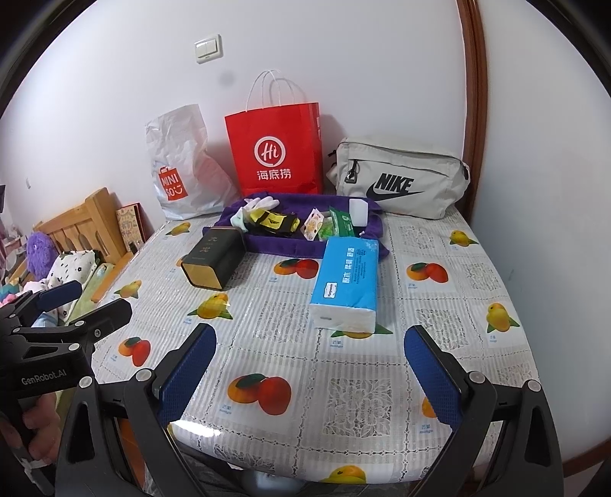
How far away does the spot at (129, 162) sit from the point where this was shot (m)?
0.698 metres
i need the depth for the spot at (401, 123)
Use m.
0.585 metres
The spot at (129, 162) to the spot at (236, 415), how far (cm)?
100.6 centimetres
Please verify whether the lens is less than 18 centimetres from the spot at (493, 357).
No
